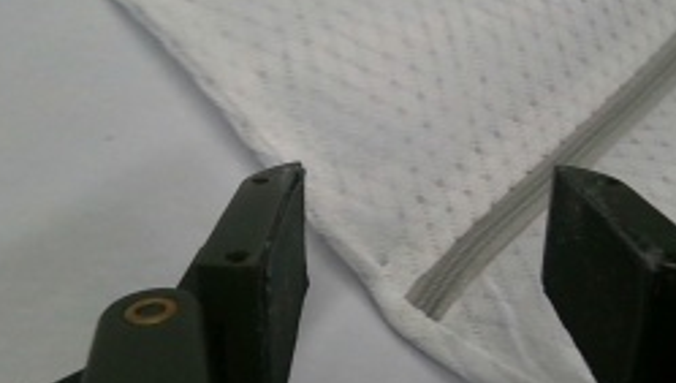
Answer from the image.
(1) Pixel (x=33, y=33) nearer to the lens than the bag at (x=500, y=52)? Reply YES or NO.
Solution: YES
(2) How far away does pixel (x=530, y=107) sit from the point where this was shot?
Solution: 16.8 centimeters
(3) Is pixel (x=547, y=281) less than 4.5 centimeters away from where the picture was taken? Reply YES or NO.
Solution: NO
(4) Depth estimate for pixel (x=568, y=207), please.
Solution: 9.4 centimeters
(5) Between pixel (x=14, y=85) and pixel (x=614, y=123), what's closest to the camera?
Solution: pixel (x=14, y=85)
